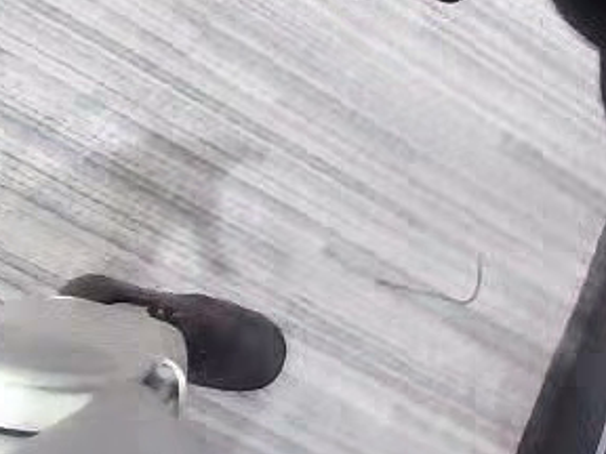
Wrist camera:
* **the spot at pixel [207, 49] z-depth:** 0.60 m.
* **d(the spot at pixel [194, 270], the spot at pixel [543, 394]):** 0.35 m.
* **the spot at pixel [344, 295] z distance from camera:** 0.60 m.
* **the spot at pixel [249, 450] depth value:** 0.58 m.
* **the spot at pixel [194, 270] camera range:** 0.59 m.
